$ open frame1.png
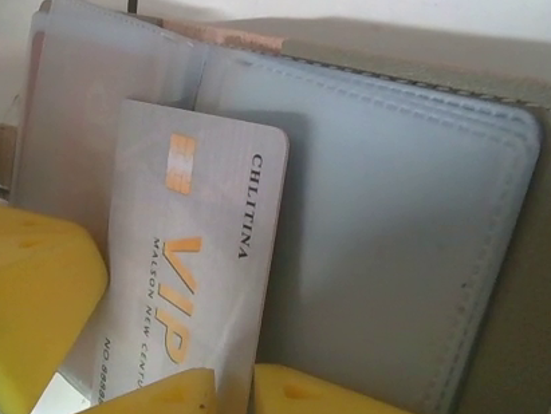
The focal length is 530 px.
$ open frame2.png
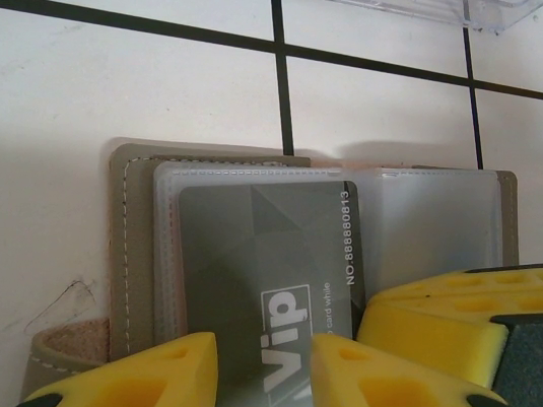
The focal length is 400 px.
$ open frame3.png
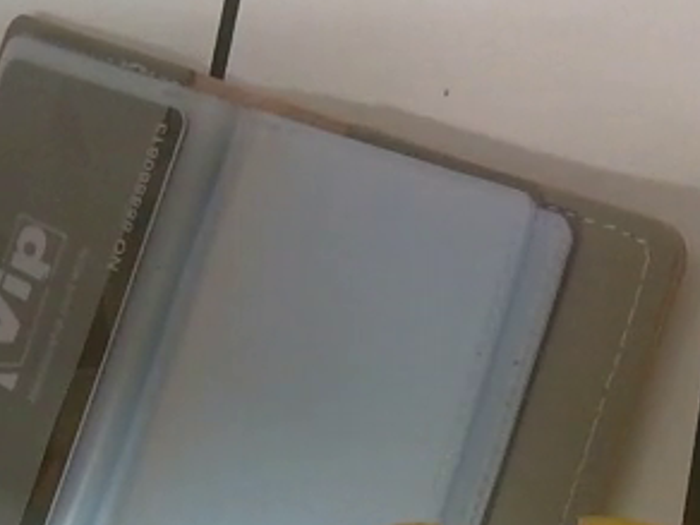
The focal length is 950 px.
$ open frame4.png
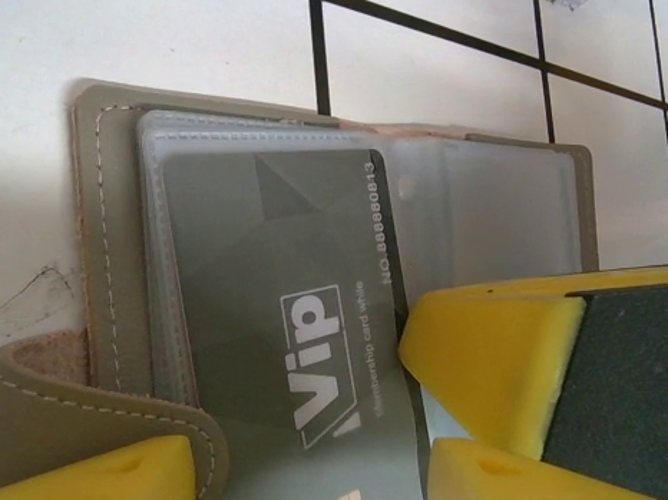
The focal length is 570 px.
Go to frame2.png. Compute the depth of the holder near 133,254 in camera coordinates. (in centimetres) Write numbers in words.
ten centimetres
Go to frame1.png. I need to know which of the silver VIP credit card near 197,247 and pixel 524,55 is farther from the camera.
the silver VIP credit card near 197,247
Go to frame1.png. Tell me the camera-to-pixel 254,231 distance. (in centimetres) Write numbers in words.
nine centimetres
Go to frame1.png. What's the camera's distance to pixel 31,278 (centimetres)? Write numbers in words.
ten centimetres
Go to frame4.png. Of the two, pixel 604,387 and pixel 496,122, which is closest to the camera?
pixel 604,387
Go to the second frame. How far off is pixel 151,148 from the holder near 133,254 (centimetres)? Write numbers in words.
three centimetres
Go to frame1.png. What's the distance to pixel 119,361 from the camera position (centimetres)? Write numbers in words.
twelve centimetres
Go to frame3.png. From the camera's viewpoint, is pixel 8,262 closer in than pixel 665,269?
no
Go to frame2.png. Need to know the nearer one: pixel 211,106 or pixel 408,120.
pixel 211,106
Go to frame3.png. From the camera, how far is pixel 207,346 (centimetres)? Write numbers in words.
sixteen centimetres
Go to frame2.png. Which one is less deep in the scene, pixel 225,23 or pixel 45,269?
pixel 45,269
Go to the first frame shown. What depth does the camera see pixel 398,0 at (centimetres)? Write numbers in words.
nine centimetres
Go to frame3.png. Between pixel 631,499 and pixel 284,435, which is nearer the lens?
pixel 631,499
